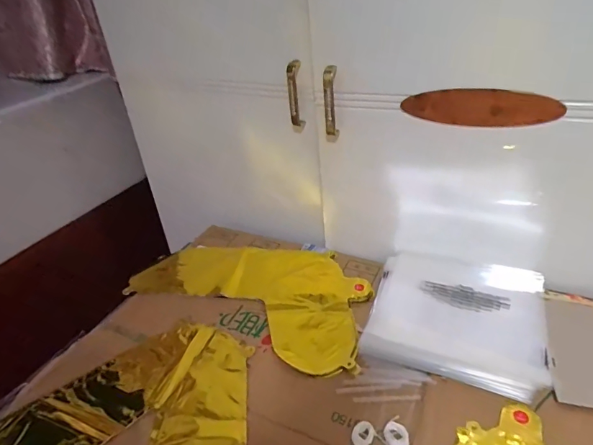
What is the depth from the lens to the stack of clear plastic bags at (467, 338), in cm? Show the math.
Edge pixels: (365, 326), (552, 382)
Physical size across the line of sight ≈ 26.9 cm
Size in the image = √((552 − 365)² + (382 − 326)²) = 195 px
Focal length ≈ 420 px
Depth = focal length × physical size ÷ size in the image = 420 × 26.9 ÷ 195 = 57.9 cm
